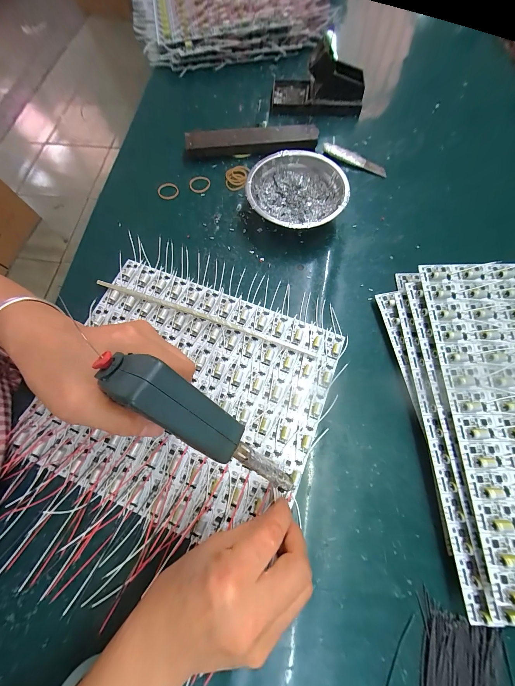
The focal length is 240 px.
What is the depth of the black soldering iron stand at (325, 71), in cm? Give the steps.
Endpoints: (272, 87), (365, 86)
Actual span ≈ 13.8 cm
Span in the image = √((365 - 272)² + (87 - 86)²) = 93 px
Depth = focal length · actual span / span in the image = 240 · 13.8 / 93 = 35.6 cm
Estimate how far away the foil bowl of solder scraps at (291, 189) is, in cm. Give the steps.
Endpoints: (244, 189), (350, 189)
Actual span ≈ 13.8 cm
Span in the image = 350 - 244 = 106 px
Depth = focal length · actual span / span in the image = 240 · 13.8 / 106 = 31.2 cm
